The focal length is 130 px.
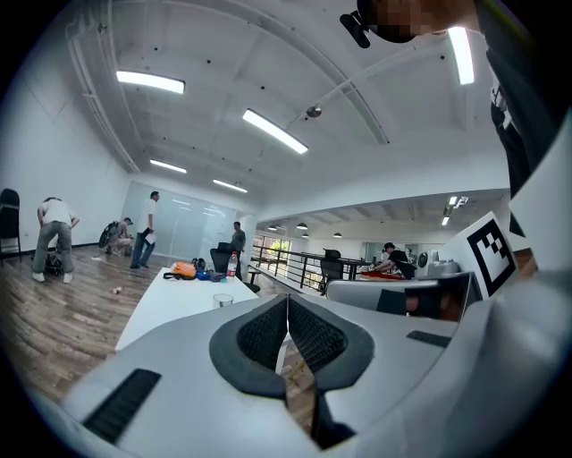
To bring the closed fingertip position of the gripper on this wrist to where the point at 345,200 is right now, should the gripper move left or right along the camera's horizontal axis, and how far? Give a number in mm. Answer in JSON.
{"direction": "right", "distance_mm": 1290}

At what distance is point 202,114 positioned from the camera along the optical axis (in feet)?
7.76

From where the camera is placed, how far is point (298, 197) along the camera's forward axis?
425.1 centimetres

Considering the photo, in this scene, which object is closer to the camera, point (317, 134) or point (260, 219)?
point (317, 134)

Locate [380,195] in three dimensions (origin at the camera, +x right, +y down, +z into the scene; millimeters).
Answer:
(1773, -642, 2269)

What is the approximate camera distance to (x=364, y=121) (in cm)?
191.5

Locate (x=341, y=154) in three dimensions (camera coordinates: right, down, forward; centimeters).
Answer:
(139.8, -194.1, 312.2)

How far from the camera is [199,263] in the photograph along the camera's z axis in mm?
3210

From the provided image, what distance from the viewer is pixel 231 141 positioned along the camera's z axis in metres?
3.39

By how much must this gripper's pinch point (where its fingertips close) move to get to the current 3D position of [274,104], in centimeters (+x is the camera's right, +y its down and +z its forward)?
(-27.3, -254.7, 201.7)

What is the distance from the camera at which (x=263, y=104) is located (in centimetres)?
214.2

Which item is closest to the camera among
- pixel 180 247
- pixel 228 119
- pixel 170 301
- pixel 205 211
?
pixel 170 301

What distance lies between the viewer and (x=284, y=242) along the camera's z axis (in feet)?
19.13

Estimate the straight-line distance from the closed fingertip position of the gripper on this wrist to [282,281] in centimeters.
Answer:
416.1

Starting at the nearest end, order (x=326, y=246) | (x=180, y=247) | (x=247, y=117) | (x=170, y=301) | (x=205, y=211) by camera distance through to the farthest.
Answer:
1. (x=170, y=301)
2. (x=247, y=117)
3. (x=180, y=247)
4. (x=205, y=211)
5. (x=326, y=246)

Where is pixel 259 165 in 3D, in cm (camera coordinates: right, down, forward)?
(-101.6, -224.8, 451.5)

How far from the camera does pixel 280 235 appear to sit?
5980 millimetres

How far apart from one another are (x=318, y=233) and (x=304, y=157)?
3.33m

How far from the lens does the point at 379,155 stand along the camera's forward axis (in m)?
2.35

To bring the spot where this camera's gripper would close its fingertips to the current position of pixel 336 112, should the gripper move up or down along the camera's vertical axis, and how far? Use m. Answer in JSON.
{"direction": "up", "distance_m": 2.389}

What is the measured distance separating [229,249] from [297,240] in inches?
160.71

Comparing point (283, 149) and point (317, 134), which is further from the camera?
point (283, 149)

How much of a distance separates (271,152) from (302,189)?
1488 mm

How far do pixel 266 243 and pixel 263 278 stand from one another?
2.02 meters

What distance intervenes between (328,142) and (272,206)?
3.23 meters

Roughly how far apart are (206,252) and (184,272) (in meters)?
4.71
